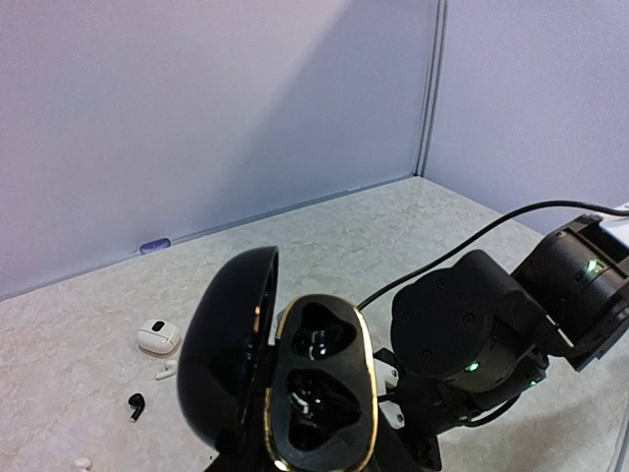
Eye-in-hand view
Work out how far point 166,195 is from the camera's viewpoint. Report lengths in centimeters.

55.8 centimeters

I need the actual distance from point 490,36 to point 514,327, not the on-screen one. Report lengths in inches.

34.1 inches

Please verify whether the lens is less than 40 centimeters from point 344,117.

no

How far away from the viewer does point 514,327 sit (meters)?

0.140 meters

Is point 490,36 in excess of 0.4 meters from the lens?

yes

